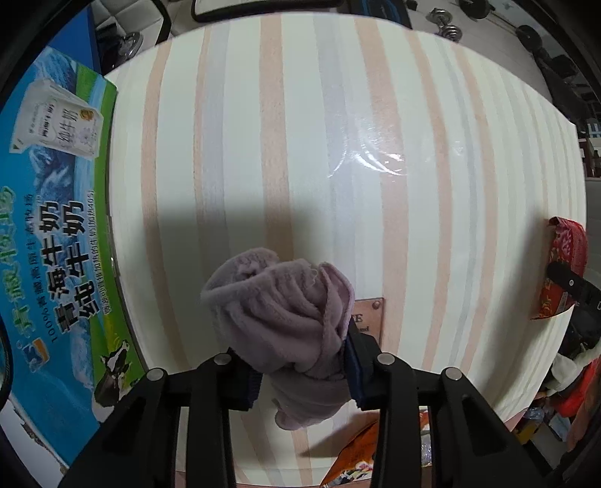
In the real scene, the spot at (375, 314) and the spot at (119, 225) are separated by 168 mm, point to point.
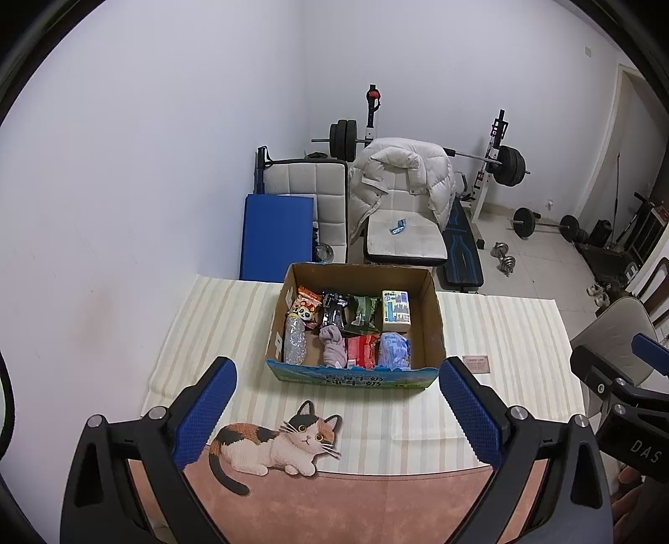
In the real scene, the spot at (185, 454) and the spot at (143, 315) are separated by 607 mm, point to point.
